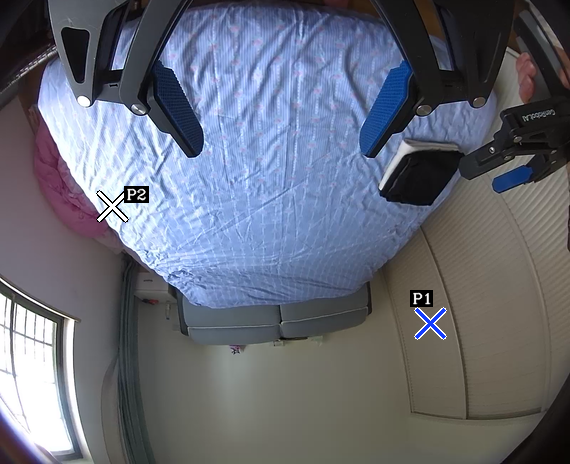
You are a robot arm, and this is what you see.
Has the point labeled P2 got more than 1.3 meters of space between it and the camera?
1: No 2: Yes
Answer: 1
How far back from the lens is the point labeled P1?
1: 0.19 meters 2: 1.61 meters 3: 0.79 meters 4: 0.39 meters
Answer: 2
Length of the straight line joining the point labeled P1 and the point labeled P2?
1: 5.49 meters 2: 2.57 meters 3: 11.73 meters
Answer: 2
